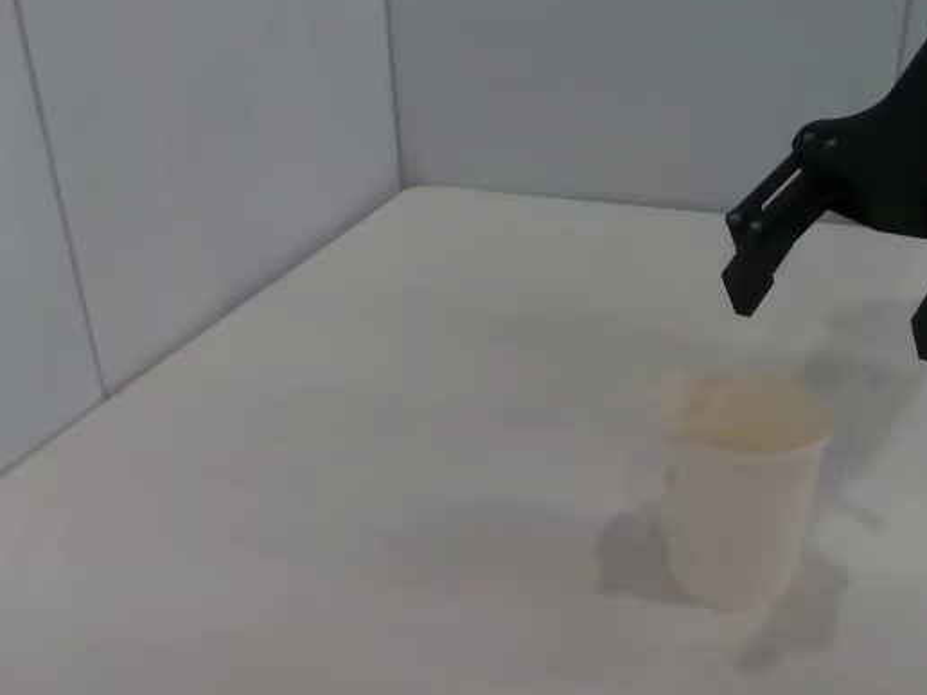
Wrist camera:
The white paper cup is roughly 2.3 in across.
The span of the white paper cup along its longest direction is 4.0 in.
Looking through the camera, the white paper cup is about 16.7 in away.
